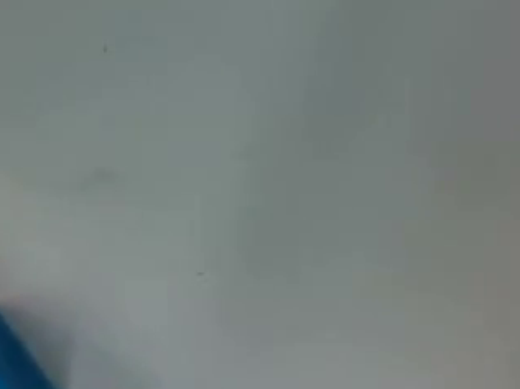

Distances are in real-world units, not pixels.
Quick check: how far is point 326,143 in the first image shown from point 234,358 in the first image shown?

8.6 centimetres

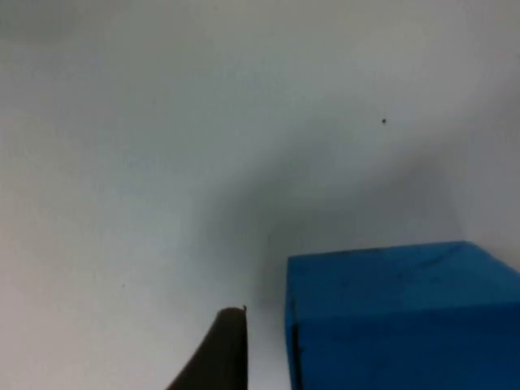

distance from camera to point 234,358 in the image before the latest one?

36.0 centimetres

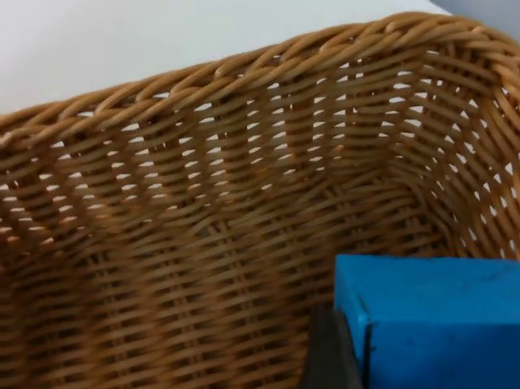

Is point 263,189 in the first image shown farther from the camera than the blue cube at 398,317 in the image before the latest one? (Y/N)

Y

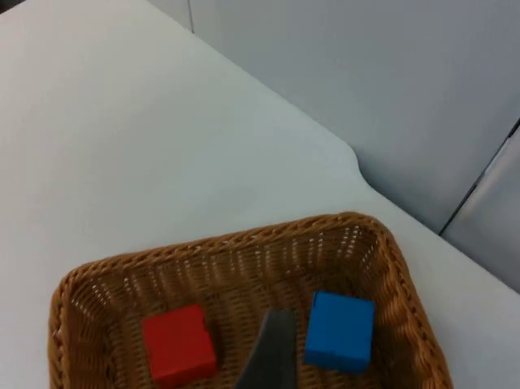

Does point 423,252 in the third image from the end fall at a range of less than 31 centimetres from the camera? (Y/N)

Y

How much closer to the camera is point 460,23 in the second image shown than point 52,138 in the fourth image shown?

43.7 centimetres

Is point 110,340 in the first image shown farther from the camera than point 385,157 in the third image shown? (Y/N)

Y

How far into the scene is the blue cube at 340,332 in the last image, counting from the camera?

39.3 centimetres

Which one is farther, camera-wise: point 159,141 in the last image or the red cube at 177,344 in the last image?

point 159,141 in the last image

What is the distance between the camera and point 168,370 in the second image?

14.8 centimetres

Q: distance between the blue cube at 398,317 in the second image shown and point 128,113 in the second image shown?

8.9 centimetres

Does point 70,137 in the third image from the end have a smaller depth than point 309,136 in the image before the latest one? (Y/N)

Y

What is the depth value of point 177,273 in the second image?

14.3 centimetres

